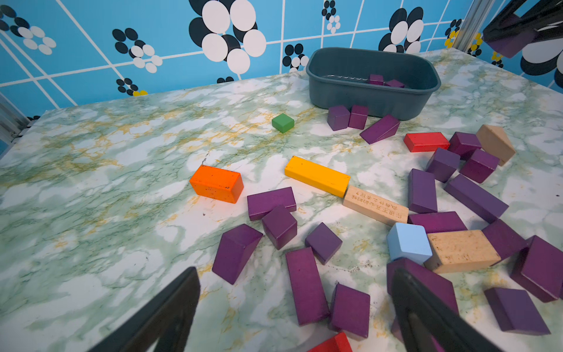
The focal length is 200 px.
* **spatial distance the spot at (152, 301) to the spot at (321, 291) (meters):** 0.16
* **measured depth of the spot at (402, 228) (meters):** 0.21
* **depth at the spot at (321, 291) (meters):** 0.19
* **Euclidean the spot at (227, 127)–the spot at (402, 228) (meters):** 0.32
